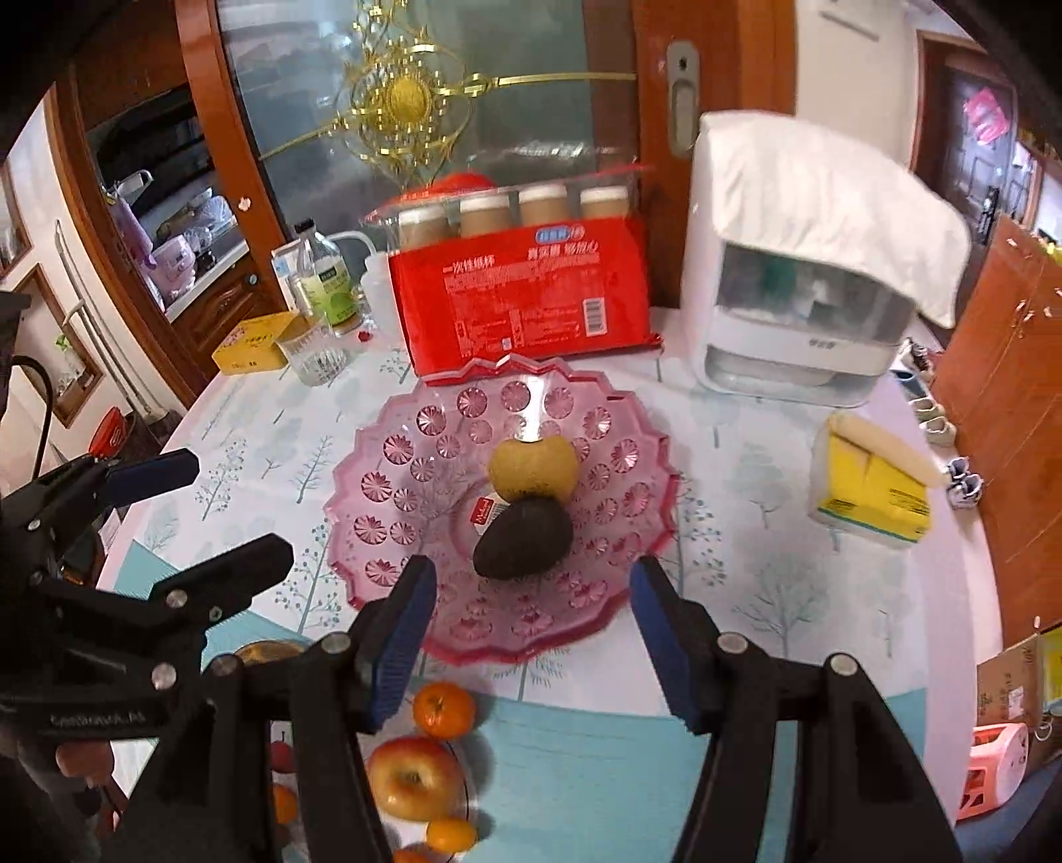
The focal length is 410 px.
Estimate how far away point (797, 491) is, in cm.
33.6
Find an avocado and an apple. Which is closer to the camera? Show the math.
Avocado: pixel (529, 538), depth ≈ 28.6 cm
Apple: pixel (415, 777), depth ≈ 19.1 cm
Compare the depths: 19.1 < 28.6
Closer: apple
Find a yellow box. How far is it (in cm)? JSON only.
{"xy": [249, 348], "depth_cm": 53.3}
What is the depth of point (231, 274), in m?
1.154
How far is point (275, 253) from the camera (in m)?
0.548
